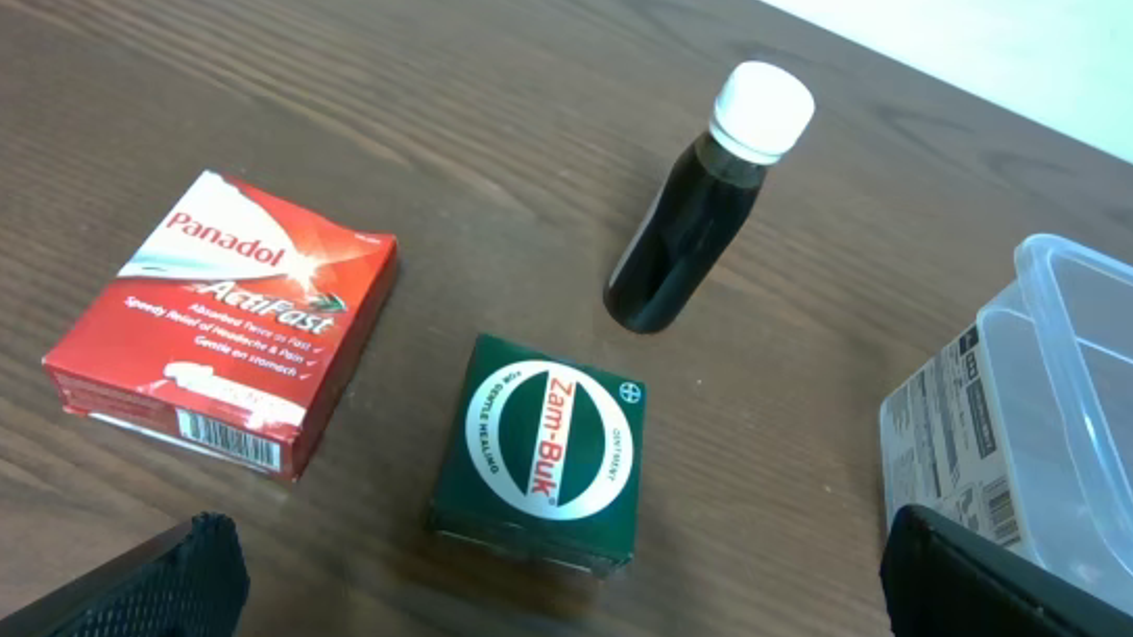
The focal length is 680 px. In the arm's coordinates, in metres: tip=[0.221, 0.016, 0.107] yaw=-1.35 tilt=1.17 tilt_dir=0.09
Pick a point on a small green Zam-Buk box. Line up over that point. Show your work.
Small green Zam-Buk box: pixel (547, 452)
Spot straight below the gripper: below the picture
Gap right in the picture ≈ 0.030 m
Gap up in the picture ≈ 0.066 m
Picture right, in the arm's axes = (cos(yaw), sin(yaw)) = (cos(-1.35), sin(-1.35)) = (0.219, -0.976)
Picture up, in the arm's axes = (-sin(yaw), cos(yaw)) = (0.976, 0.219)
Move = gap right × picture right + gap up × picture up = 0.030 × (0.219, -0.976) + 0.066 × (0.976, 0.219) = (0.071, -0.015) m
Target = tip + move = (0.221, 0.016) + (0.071, -0.015) = (0.292, 0.001) m
Length of the move = √(0.071² + (-0.015)²) = 0.073 m
Lined up already (within 0.02 m)? 0.073 ≥ 0.02, so no
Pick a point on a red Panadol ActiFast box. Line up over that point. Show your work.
Red Panadol ActiFast box: pixel (226, 316)
Spot straight below the gripper: below the picture
Gap right in the picture ≈ -0.073 m
Gap up in the picture ≈ 0.092 m
Picture right, in the arm's axes = (cos(yaw), sin(yaw)) = (cos(-1.35), sin(-1.35)) = (0.219, -0.976)
Picture up, in the arm's axes = (-sin(yaw), cos(yaw)) = (0.976, 0.219)
Move = gap right × picture right + gap up × picture up = -0.073 × (0.219, -0.976) + 0.092 × (0.976, 0.219) = (0.074, 0.091) m
Target = tip + move = (0.221, 0.016) + (0.074, 0.091) = (0.295, 0.107) m
Length of the move = √(0.074² + 0.091²) = 0.117 m
Lined up already (within 0.02 m)? 0.117 ≥ 0.02, so no
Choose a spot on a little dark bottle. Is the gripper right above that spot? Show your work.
Little dark bottle: pixel (685, 232)
Spot straight below the gripper: below the picture
Gap right in the picture ≈ 0.071 m
Gap up in the picture ≈ 0.143 m
Picture right, in the arm's axes = (cos(yaw), sin(yaw)) = (cos(-1.35), sin(-1.35)) = (0.219, -0.976)
Picture up, in the arm's axes = (-sin(yaw), cos(yaw)) = (0.976, 0.219)
Move = gap right × picture right + gap up × picture up = 0.071 × (0.219, -0.976) + 0.143 × (0.976, 0.219) = (0.155, -0.038) m
Target = tip + move = (0.221, 0.016) + (0.155, -0.038) = (0.376, -0.022) m
Length of the move = √(0.155² + (-0.038)²) = 0.160 m
Lined up (within 0.02 m)? 0.160 ≥ 0.02, so no
